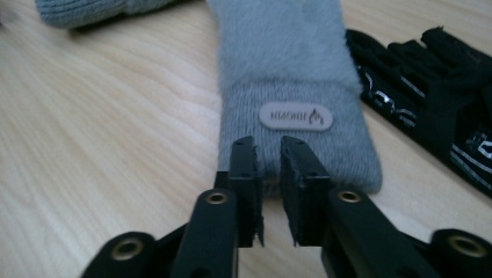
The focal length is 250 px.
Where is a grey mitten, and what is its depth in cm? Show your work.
Position in the image: (291, 89)
Opposite edges: (223, 100), (360, 92)
Size in pixels = sqrt((360 - 223)^2 + (100 - 92)^2) = 137 px
True size: about 8.8 cm
Distance = focal length * true size / size in pixels = 250 * 8.8 / 137 = 16.1 cm
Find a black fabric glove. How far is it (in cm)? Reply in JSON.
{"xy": [427, 83], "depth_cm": 16.0}
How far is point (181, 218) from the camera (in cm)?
13.7
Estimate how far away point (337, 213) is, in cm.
6.4
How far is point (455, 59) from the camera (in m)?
0.173
